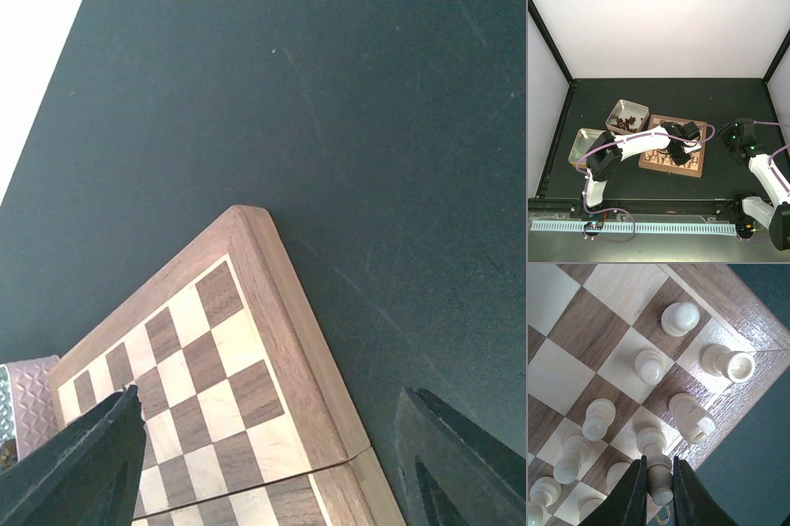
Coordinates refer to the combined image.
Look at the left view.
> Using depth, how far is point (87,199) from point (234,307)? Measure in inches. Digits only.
9
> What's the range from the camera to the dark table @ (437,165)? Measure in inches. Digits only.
8
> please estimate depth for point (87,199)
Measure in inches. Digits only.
16
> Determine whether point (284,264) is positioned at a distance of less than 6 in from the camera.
nope
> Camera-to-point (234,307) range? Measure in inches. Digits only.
9
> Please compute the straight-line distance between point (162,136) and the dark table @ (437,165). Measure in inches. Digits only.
8
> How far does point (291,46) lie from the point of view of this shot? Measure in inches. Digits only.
10
